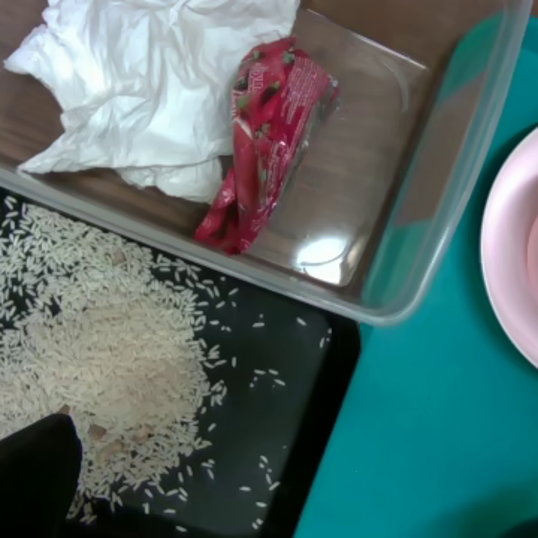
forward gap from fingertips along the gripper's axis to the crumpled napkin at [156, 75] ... 20.9 cm
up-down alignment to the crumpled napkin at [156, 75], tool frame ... 5.2 cm up
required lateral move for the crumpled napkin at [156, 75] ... Left
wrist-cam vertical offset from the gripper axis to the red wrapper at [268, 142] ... 2.2 cm up
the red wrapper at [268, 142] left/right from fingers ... 2.3 cm left
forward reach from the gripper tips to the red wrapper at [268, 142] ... 18.0 cm
